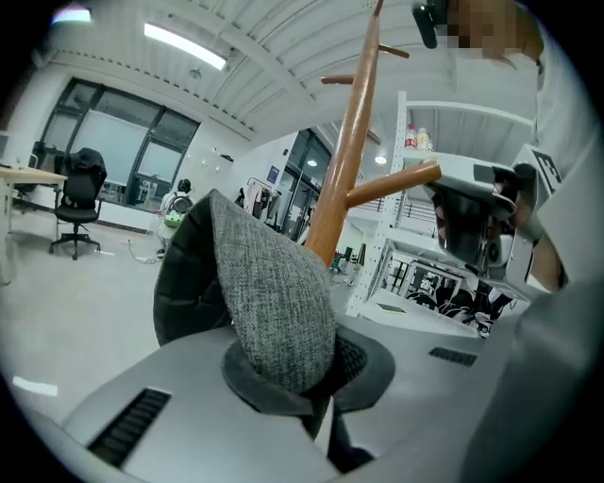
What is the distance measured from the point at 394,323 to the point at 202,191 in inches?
119.40

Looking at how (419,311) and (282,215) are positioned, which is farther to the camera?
(282,215)

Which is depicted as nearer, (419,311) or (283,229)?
(419,311)

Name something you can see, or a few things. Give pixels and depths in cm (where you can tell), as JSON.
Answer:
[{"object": "grey fabric bag", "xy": [272, 293]}, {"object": "wooden coat rack", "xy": [352, 151], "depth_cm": 12.1}]

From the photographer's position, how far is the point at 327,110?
5.268 ft

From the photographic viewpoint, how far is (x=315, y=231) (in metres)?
0.127

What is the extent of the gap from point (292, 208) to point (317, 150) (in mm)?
2624

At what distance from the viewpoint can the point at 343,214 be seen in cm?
12.7

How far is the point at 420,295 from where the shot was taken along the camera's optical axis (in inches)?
36.88

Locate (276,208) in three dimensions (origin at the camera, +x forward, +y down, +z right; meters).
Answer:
(3.596, -0.822, -0.663)

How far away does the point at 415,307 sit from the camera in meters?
0.707

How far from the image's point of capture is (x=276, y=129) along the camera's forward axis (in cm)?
244.0

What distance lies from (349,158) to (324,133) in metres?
5.880

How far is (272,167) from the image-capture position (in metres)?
3.591

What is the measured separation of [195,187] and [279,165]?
240.4 centimetres

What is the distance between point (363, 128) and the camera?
12.3 cm

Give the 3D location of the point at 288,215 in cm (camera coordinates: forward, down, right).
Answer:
(476.5, -85.5, -45.5)

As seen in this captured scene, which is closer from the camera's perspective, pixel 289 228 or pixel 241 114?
pixel 241 114
